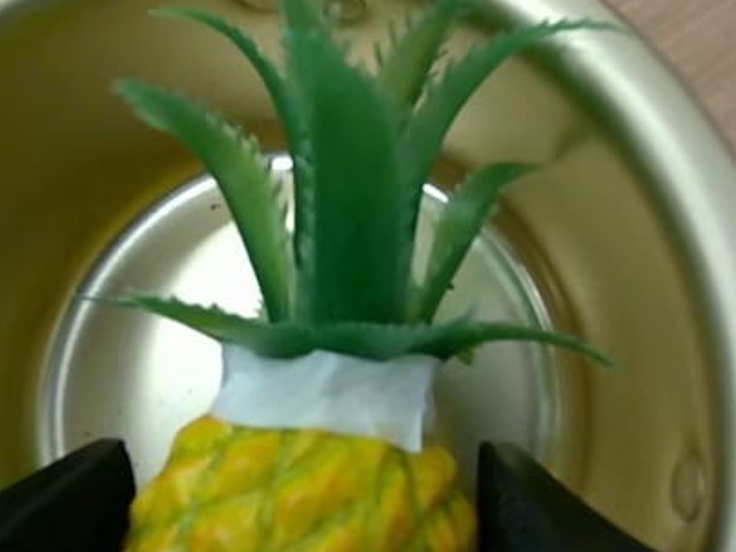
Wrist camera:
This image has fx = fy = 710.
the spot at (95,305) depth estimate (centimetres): 17.6
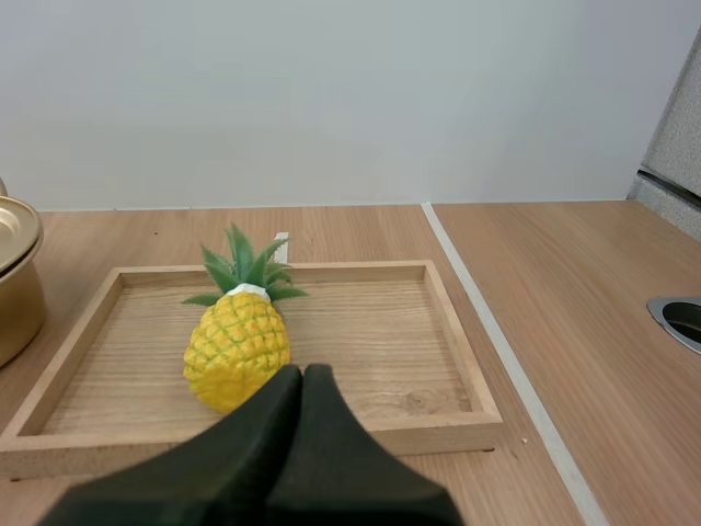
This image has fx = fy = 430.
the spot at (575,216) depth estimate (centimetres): 47.7
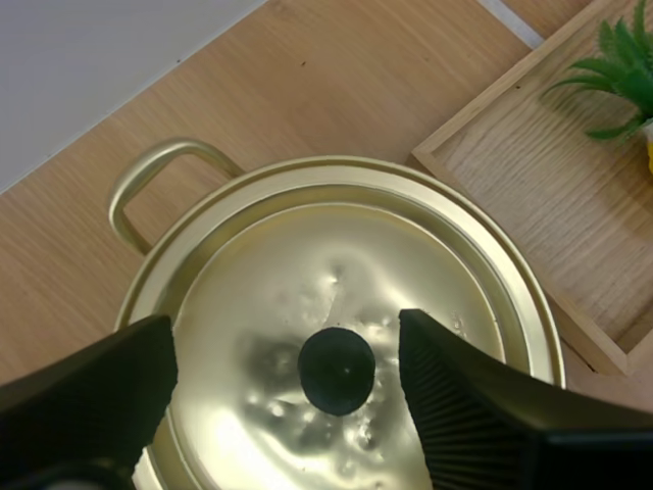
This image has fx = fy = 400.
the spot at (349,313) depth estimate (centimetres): 14.9
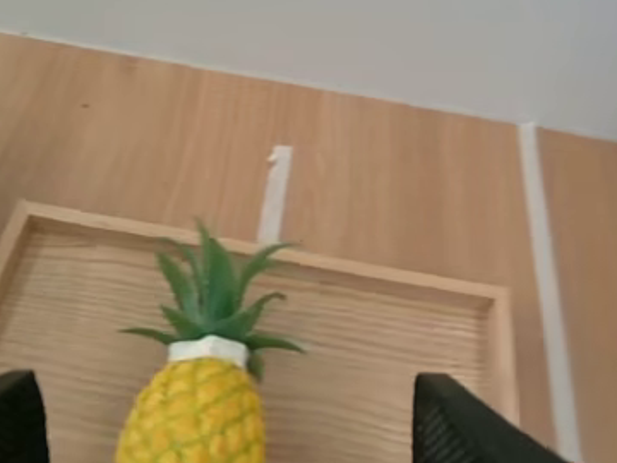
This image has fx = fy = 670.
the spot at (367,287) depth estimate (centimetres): 34.9
